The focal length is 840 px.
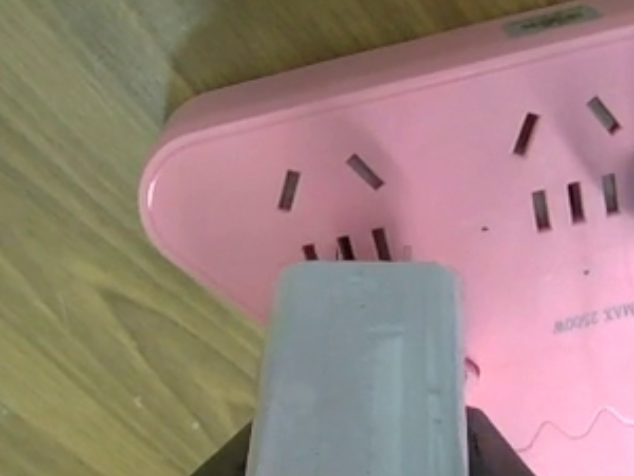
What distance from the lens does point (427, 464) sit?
0.10 metres

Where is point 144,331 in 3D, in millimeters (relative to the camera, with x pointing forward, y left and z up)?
(202, 41, -22)

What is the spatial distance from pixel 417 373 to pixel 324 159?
43 millimetres

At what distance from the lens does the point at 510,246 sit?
150mm

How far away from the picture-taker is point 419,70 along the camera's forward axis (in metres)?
0.14

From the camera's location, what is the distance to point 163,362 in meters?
0.21

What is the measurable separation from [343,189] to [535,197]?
3.4 centimetres

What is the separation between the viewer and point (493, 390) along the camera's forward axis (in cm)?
16.6

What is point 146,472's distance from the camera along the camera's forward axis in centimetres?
22.9

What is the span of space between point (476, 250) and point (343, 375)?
0.152ft

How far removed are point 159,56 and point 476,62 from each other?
0.06 m

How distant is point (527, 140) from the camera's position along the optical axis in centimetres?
14.0

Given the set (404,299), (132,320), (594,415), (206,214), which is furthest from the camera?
(132,320)

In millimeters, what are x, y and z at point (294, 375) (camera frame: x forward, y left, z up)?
(116, 3, -19)

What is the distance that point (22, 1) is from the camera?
0.526 ft

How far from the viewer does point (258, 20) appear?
16.3cm

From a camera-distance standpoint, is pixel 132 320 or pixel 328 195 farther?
pixel 132 320

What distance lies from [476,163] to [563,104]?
0.02m

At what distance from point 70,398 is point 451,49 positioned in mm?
130

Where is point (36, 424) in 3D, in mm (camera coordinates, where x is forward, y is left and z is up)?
(217, 71, -48)

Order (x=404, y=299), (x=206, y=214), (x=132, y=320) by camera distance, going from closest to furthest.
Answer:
(x=404, y=299) → (x=206, y=214) → (x=132, y=320)

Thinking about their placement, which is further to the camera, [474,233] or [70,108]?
[70,108]

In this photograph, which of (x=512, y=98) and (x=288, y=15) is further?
(x=288, y=15)
